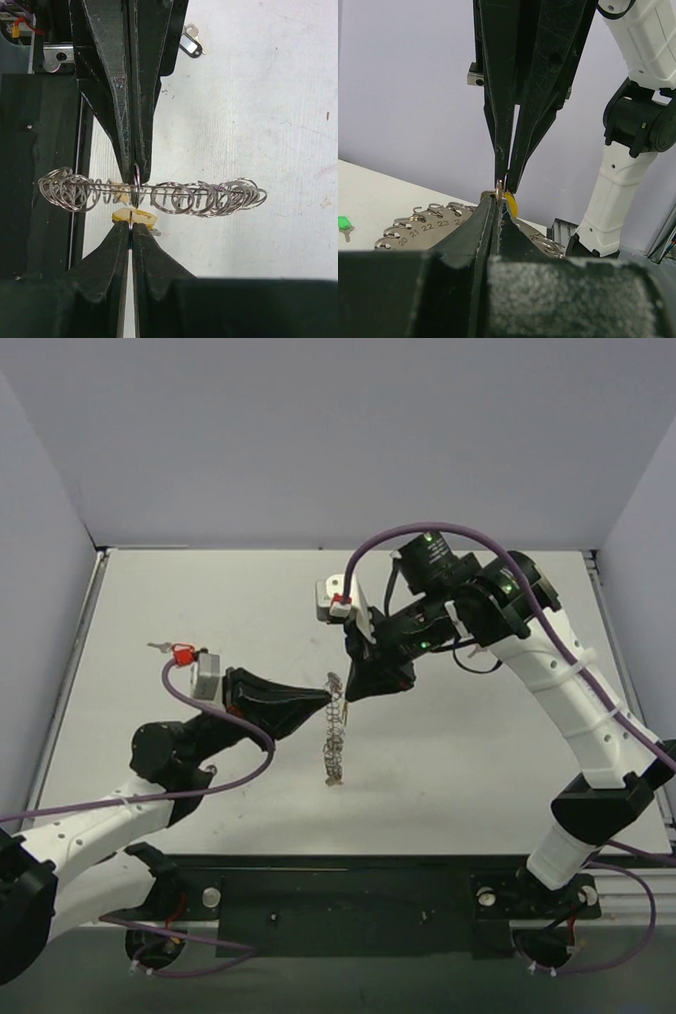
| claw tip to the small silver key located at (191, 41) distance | 41.3cm |
